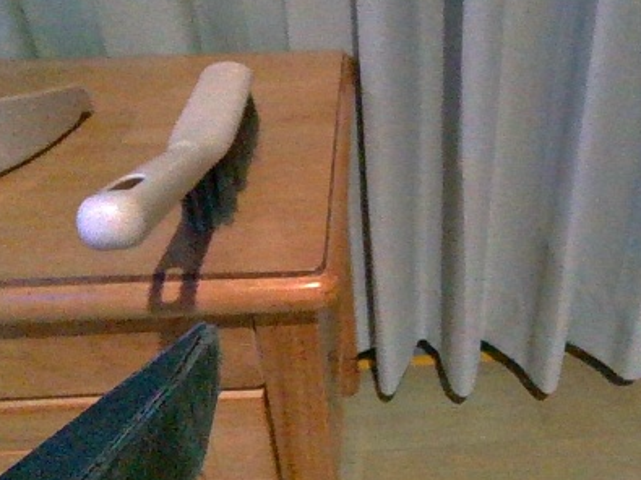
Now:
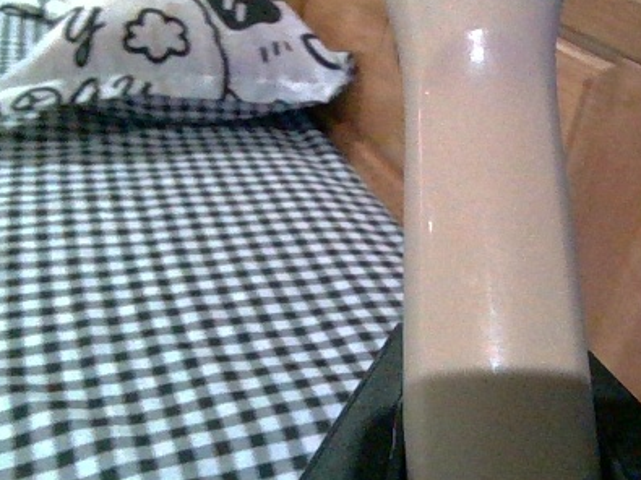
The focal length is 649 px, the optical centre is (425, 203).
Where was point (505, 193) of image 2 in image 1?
moved
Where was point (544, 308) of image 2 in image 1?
moved
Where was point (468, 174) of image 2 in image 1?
moved
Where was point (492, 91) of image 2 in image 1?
moved
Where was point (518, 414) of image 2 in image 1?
moved
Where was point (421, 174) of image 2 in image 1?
moved
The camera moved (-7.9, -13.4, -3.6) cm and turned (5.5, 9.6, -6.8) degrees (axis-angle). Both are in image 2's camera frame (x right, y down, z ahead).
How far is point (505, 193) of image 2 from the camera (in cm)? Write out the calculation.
In image 1: it moved, so can't triangulate
Estimated depth: about 8.4 cm
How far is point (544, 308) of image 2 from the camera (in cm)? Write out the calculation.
In image 1: it moved, so can't triangulate
Estimated depth: about 7.8 cm
